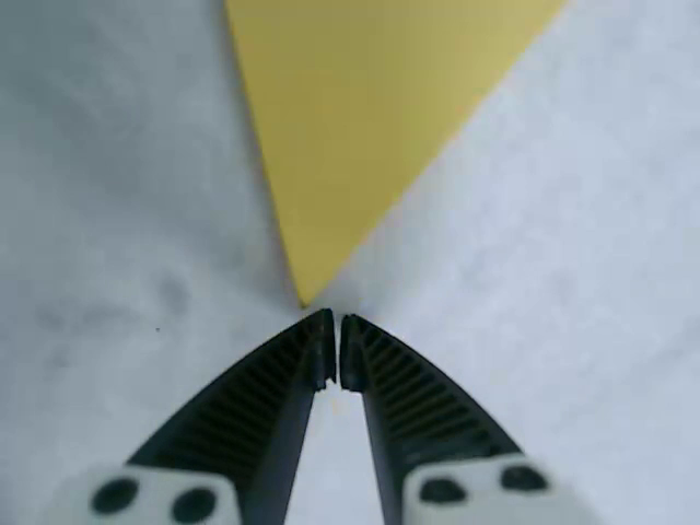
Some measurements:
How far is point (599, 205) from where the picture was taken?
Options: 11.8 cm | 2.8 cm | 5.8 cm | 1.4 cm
11.8 cm
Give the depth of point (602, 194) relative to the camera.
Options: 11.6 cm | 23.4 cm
11.6 cm
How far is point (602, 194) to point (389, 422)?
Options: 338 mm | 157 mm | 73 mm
73 mm
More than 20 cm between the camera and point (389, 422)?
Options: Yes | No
No
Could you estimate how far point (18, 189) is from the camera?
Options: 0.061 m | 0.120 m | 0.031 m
0.120 m
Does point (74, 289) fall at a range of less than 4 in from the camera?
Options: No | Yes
No
